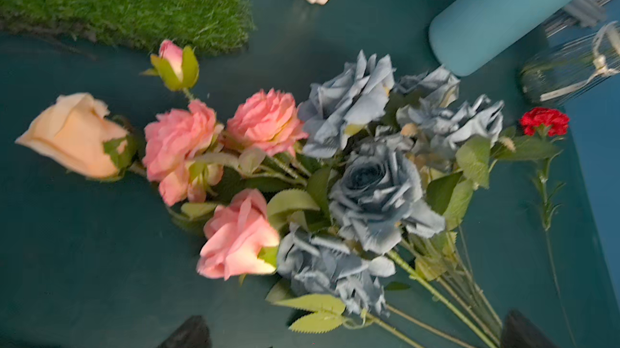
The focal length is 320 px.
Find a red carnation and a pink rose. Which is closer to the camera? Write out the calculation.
Red carnation: pixel (548, 118), depth: about 50.8 cm
Pink rose: pixel (241, 232), depth: about 21.9 cm
Comparison: 21.9 < 50.8
Answer: pink rose
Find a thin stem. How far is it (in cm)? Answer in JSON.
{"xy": [416, 321], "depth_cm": 33.3}
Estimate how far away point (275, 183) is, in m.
0.259
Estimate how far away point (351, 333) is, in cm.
29.8
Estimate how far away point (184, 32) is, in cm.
28.6
